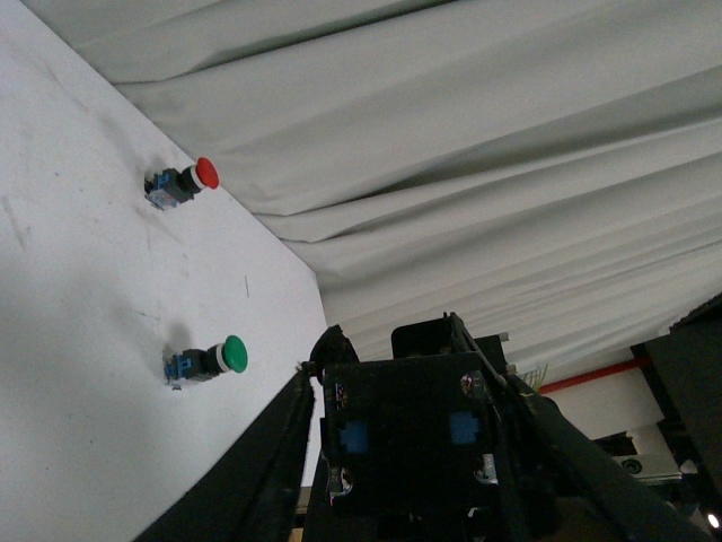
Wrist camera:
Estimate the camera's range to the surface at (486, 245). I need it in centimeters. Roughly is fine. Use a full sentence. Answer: In this image, the depth of the surface at (486, 245) is roughly 104 centimeters.
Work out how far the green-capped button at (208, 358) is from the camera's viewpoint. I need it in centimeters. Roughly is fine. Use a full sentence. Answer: The estimated depth of the green-capped button at (208, 358) from the camera is 44 centimeters.
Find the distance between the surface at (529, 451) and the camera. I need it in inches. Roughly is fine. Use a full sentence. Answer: Measured from the camera, the surface at (529, 451) is 3 inches away.
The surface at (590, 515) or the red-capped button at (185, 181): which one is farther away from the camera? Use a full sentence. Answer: Comparing the red-capped button at (185, 181) and the surface at (590, 515), the more distant object is the red-capped button at (185, 181).
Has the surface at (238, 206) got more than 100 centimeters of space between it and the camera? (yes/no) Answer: no
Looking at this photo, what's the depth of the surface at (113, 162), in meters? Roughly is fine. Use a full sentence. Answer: From the viewpoint of this photo, the surface at (113, 162) is 0.47 meters away.
